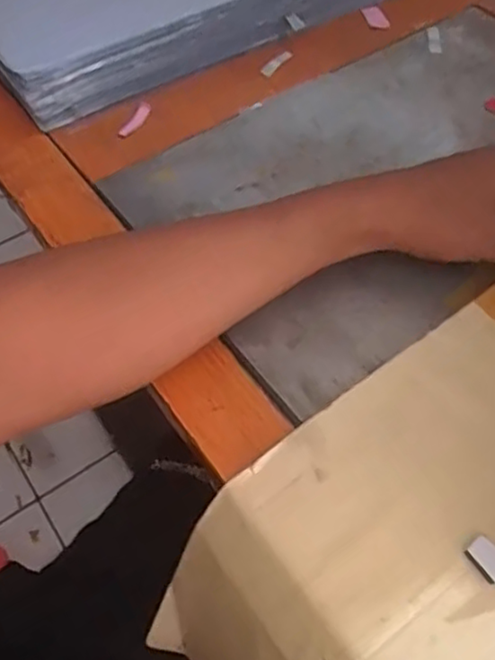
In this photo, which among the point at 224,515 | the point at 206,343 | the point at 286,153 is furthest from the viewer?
the point at 286,153

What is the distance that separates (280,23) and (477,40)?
17.4 centimetres

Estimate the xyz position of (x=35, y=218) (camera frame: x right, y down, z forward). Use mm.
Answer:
(-151, -80, 468)

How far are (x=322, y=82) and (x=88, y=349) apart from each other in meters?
0.324

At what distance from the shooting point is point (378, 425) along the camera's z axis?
362 millimetres

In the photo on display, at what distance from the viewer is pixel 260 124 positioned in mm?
509

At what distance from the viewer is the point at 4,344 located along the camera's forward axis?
324 mm

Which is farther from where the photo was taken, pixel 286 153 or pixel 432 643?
pixel 286 153

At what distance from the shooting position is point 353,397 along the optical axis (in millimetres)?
372

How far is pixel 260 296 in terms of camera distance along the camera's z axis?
1.272 ft

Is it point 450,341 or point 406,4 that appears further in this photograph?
point 406,4

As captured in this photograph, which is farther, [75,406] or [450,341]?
[450,341]

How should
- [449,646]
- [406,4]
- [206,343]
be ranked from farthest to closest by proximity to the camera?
[406,4], [206,343], [449,646]

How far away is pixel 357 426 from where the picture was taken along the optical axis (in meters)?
0.361

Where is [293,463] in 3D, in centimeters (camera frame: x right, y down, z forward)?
(2.4, 7.0, 35.2)

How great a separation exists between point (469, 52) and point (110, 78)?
1.007 ft

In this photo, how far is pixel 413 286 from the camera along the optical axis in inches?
16.60

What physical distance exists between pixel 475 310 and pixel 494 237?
4.4cm

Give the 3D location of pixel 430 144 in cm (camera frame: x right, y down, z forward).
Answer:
(13.8, -14.0, 50.1)

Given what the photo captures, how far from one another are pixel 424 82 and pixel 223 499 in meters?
0.383

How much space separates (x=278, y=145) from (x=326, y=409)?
22.3 cm

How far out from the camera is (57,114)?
1.667ft

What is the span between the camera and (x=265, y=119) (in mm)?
511
